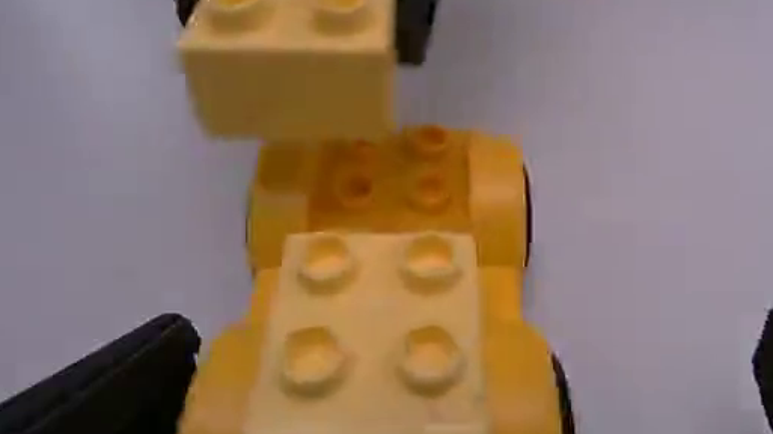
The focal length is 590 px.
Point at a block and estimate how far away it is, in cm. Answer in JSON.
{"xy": [285, 45], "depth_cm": 8.9}
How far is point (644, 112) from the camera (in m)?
0.191
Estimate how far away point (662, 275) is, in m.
0.145
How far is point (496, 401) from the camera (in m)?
0.078
